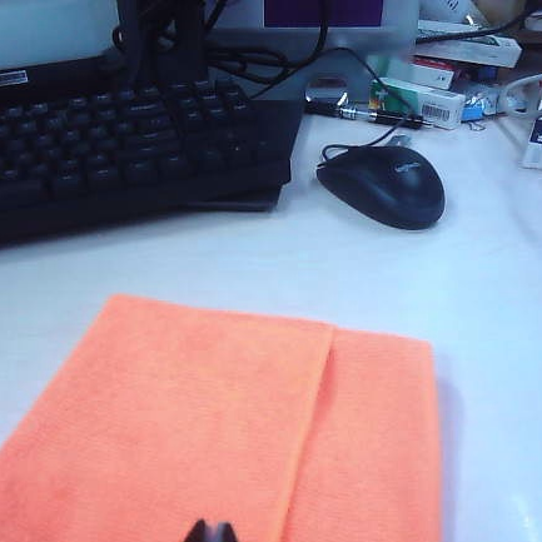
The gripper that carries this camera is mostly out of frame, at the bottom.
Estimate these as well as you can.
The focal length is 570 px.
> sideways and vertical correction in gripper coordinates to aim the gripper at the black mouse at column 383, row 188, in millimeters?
It's 86 millimeters right and 43 millimeters down.
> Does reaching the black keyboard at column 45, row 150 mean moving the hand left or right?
The black keyboard at column 45, row 150? left.
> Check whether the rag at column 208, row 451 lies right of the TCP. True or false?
false
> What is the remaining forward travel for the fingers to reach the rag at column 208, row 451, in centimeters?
Still 11.1 centimeters.
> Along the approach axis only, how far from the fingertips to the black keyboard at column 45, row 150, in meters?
The black keyboard at column 45, row 150: 0.342 meters.
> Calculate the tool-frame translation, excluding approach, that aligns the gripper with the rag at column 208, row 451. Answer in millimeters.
It's 17 millimeters left and 88 millimeters down.
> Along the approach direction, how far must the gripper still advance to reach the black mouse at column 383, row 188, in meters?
Something like 0.319 meters.
